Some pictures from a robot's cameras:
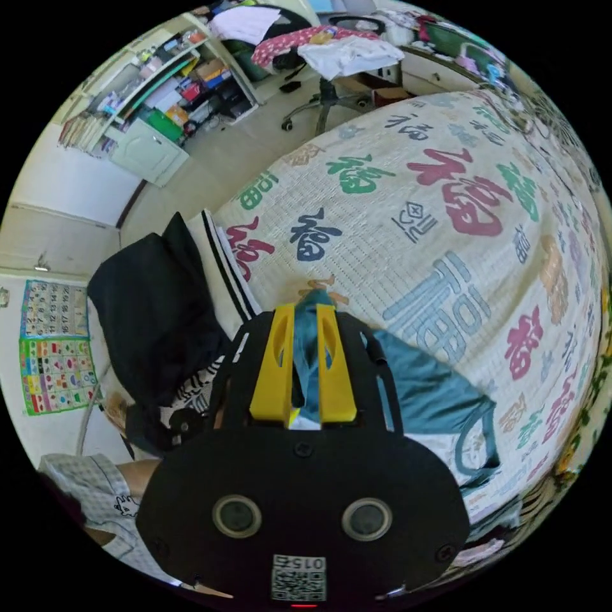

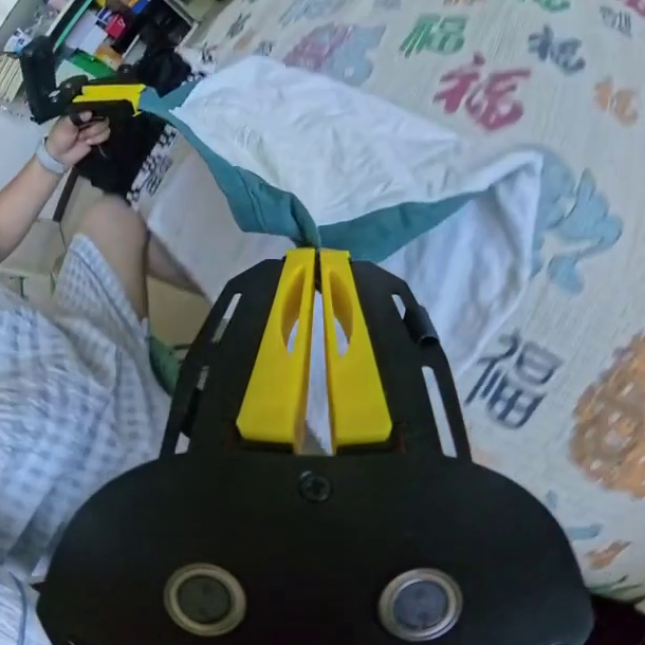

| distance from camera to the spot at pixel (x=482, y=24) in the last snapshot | 22 cm |
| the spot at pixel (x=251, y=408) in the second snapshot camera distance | 7 cm |
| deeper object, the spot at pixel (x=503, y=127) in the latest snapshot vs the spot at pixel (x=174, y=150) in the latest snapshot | the spot at pixel (x=174, y=150) in the latest snapshot |
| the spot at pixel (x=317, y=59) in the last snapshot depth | 34 cm |
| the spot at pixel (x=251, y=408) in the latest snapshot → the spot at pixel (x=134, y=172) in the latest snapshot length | 63 cm |
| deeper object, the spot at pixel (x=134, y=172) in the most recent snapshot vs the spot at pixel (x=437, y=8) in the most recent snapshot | the spot at pixel (x=134, y=172) in the most recent snapshot |
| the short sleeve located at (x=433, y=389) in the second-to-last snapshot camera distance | 20 cm |
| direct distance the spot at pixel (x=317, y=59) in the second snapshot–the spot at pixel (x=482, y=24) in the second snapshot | 26 cm |
